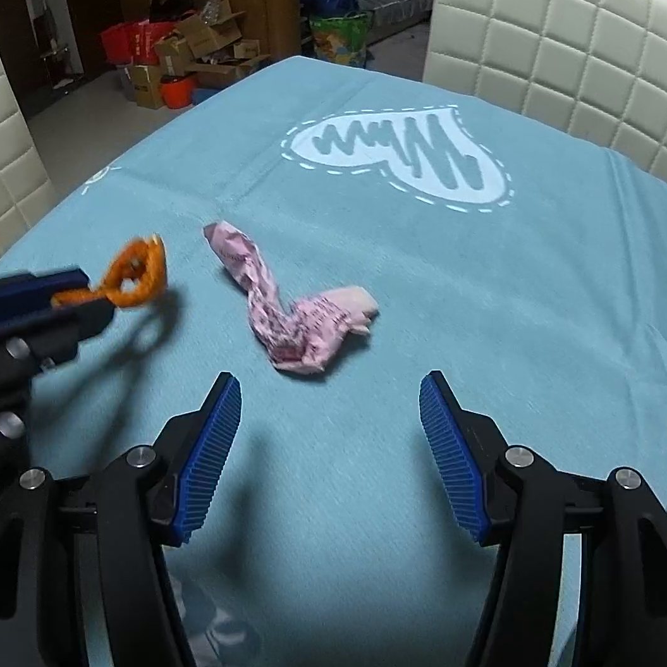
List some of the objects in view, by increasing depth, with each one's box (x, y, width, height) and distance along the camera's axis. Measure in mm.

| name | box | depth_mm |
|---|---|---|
| pink crumpled paper | [204, 221, 174, 153] | 156 |
| red bag | [132, 21, 44, 45] | 1683 |
| cardboard box | [177, 0, 67, 58] | 1698 |
| cardboard box | [155, 35, 39, 41] | 1765 |
| cardboard box | [233, 39, 28, 20] | 1788 |
| cardboard box | [190, 55, 78, 34] | 1840 |
| cardboard box | [126, 66, 38, 43] | 1904 |
| orange bucket | [161, 75, 36, 34] | 1932 |

